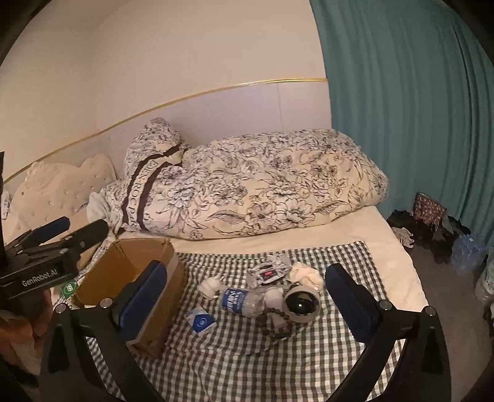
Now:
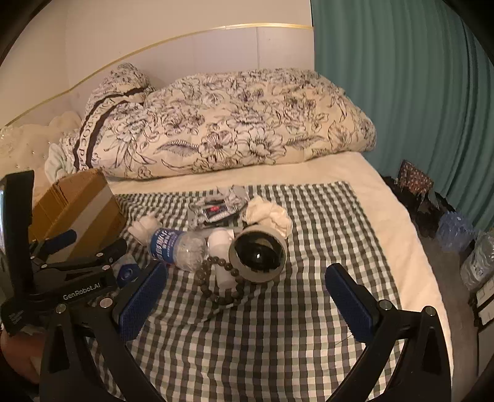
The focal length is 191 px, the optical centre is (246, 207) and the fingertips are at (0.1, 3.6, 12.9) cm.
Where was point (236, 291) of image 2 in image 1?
[287, 329]
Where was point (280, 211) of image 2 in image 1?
[314, 272]
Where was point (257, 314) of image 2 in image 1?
[301, 342]
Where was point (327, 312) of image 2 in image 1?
[347, 338]
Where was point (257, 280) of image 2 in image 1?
[301, 321]
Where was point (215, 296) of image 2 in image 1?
[273, 333]
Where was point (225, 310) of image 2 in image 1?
[280, 341]
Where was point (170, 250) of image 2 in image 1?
[239, 304]
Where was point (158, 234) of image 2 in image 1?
[228, 294]
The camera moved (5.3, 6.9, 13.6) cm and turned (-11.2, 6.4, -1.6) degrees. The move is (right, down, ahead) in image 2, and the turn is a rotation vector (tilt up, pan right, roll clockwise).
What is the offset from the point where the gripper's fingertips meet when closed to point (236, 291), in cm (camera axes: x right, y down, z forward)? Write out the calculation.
Match in image 1: (287, 329)
Lens distortion: too large to triangulate
Estimated depth ≈ 26.2 cm
Right of the camera ≈ -1.4 cm
Down from the camera ≈ 12.2 cm
From the fingertips = (right, down, depth) - fingertips = (-1.4, 12.2, 26.2) - (0.1, 3.6, 12.9) = (-1.5, 8.6, 13.3) cm
Between the fingers? no
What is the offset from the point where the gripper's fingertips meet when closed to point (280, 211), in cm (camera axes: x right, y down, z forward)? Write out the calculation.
Match in image 1: (314, 272)
Lens distortion: too large to triangulate
Estimated depth ≈ 32.9 cm
Right of the camera = (x - centre x) · depth / focal length = (280 - 246) · 32.9 / 191 = 5.9 cm
Down from the camera = (y - centre y) · depth / focal length = (211 - 207) · 32.9 / 191 = 0.7 cm
From the fingertips = (right, down, depth) - fingertips = (5.9, 0.7, 32.9) - (0.1, 3.6, 12.9) = (5.8, -2.9, 20.0) cm
Between the fingers? no
